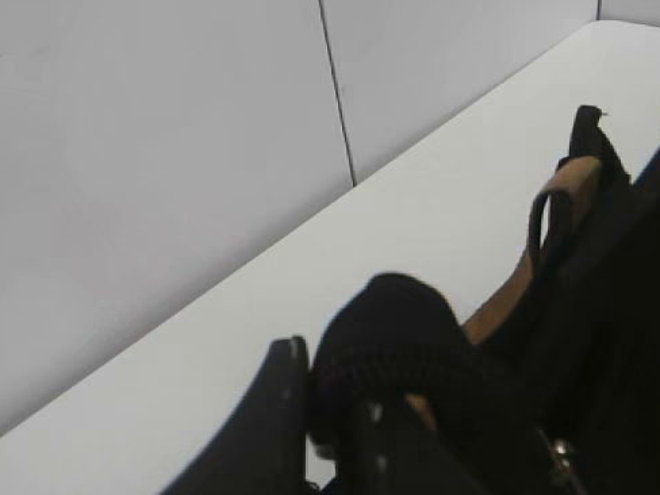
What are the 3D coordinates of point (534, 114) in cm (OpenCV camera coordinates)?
(22.7, -14.8, 73.7)

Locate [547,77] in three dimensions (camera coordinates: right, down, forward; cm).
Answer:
(25.9, -20.3, 79.4)

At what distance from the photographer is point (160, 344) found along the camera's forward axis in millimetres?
572

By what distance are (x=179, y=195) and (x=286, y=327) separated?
0.149 meters

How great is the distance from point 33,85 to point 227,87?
16.0 cm

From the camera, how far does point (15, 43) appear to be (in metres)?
0.438

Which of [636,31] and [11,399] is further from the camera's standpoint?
[636,31]

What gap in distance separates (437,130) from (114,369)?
0.429 meters

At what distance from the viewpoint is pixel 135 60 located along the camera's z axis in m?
0.496

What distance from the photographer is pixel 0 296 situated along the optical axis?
0.506 meters

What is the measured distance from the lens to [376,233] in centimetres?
62.7

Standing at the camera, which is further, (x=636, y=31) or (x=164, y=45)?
(x=636, y=31)

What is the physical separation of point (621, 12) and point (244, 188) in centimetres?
56.7

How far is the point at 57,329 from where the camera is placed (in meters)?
0.552

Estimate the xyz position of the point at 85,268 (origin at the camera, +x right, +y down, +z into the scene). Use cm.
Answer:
(-20.1, 1.7, 54.4)

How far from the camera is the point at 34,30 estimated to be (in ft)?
1.451

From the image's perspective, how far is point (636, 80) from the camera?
746 millimetres

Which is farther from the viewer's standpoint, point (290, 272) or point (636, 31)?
point (636, 31)

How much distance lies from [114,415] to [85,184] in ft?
0.591

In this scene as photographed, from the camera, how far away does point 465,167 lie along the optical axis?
68.4 centimetres

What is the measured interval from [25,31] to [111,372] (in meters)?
0.278
